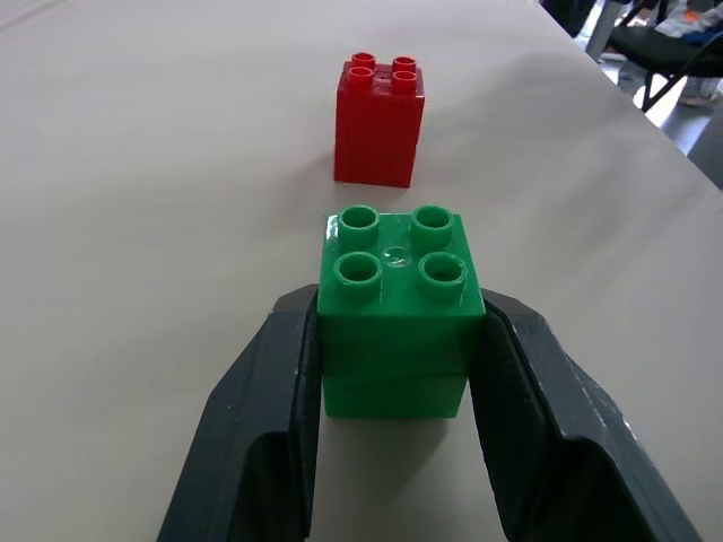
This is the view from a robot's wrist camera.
pixel (592, 123) observed depth: 25.6 centimetres
farther from viewpoint pixel (382, 409) vs pixel (481, 108): Pixel (481, 108)
straight-line distance pixel (608, 95) to pixel (592, 123): 5.2 centimetres
pixel (608, 95) z-depth: 28.8 centimetres
range pixel (481, 108) to pixel (432, 334): 21.0 centimetres
pixel (432, 334) camera range: 8.6 centimetres
